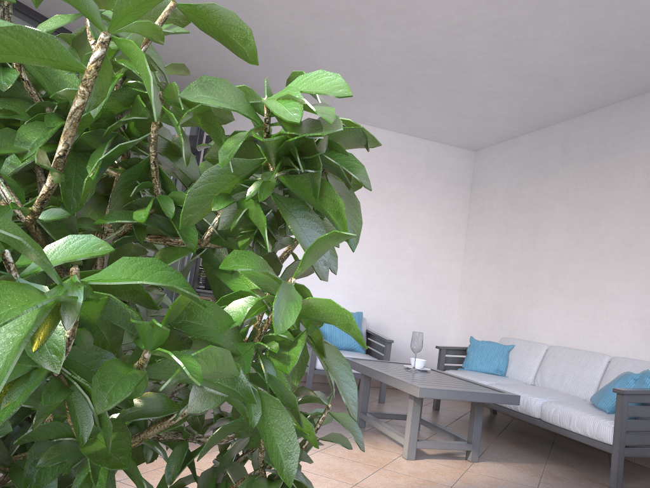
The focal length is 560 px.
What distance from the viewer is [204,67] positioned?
17.4 feet

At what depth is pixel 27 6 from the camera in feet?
14.8

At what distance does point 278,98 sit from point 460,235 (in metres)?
6.64

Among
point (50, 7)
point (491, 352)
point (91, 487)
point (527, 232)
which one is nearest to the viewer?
point (91, 487)

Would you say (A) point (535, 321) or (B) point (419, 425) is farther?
(A) point (535, 321)

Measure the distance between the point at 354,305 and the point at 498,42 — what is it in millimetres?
3173

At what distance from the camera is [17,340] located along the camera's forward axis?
7.1 inches

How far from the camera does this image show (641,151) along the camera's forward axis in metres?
4.55

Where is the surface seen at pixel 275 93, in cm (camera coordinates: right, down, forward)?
(-51, -154, 573)

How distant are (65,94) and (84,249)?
0.15 meters

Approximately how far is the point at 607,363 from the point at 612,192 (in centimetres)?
145

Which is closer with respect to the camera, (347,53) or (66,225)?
(66,225)

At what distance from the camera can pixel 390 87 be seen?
5184mm

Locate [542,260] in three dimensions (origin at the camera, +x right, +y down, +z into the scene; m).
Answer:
(2.10, 0.16, 5.43)

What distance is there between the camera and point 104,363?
0.69 ft

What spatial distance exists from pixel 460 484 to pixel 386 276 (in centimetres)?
342

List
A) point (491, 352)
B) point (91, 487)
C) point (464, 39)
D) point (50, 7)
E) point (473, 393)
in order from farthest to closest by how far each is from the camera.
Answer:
point (491, 352) → point (50, 7) → point (464, 39) → point (473, 393) → point (91, 487)

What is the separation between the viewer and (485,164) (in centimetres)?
659

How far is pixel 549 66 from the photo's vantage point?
4350mm

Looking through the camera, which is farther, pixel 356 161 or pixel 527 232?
pixel 527 232

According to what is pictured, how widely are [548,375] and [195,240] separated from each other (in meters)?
4.91

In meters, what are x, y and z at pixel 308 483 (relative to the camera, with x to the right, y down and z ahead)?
(-0.01, 0.18, 0.41)

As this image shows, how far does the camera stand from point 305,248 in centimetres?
32
